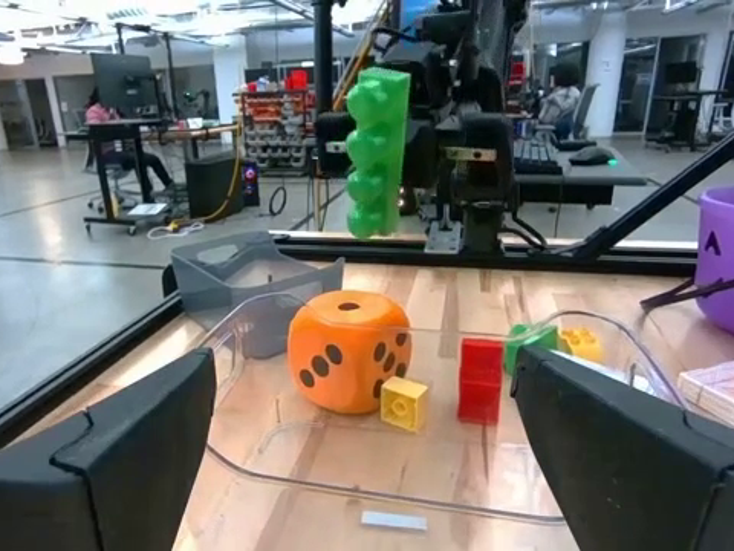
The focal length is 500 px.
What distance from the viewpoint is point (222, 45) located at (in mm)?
4787

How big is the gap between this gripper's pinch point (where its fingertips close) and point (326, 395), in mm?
304

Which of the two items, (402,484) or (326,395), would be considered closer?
(402,484)

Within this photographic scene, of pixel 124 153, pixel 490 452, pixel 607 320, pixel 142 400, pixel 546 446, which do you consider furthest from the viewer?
pixel 124 153

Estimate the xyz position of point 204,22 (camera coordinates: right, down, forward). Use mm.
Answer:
(-1594, -2469, 4707)

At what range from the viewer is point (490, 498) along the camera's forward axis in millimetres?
321

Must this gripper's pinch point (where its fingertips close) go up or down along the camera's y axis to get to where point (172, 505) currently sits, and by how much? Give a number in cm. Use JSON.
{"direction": "down", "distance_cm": 1.9}

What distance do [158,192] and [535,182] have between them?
177.64 inches

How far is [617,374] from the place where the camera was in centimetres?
44.0

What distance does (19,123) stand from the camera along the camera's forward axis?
5270 mm

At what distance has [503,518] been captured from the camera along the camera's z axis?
305 mm

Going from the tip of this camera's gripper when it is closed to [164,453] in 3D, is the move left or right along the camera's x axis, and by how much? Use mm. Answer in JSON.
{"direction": "left", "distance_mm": 33}

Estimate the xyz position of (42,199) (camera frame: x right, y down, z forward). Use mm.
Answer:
(-3536, -825, 5068)

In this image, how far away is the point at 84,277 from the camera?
10.349 feet

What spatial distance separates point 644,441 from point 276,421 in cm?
35.1

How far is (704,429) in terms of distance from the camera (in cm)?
7.2

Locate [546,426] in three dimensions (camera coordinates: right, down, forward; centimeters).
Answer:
(3.4, 2.8, 9.6)

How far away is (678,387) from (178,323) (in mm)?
505

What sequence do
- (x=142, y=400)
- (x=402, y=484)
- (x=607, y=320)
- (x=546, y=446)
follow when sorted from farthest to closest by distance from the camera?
(x=607, y=320)
(x=402, y=484)
(x=546, y=446)
(x=142, y=400)

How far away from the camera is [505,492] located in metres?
0.326

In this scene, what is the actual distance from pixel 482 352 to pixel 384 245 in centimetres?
43.4

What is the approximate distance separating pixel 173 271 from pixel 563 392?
569 millimetres

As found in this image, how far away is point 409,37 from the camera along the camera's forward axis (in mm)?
445

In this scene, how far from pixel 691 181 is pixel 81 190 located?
604.3 centimetres

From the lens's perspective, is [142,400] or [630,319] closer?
[142,400]

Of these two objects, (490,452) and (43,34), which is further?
(43,34)

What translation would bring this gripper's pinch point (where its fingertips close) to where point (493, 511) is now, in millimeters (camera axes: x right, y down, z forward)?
(77, 125, 200)
